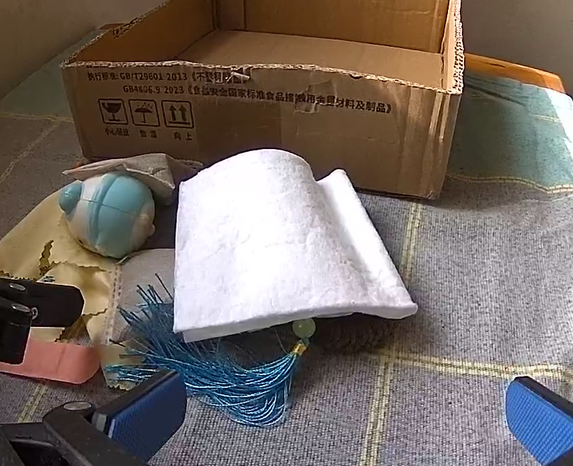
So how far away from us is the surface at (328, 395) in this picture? 20.8 cm
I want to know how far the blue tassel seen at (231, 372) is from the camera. 20.6 cm
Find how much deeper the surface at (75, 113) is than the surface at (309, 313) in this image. 11.7 cm
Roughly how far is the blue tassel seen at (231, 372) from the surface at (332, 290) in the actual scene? 5.6 cm
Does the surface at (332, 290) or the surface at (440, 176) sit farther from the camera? the surface at (440, 176)
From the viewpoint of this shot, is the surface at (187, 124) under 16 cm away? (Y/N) N
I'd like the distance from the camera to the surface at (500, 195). 30.4 cm
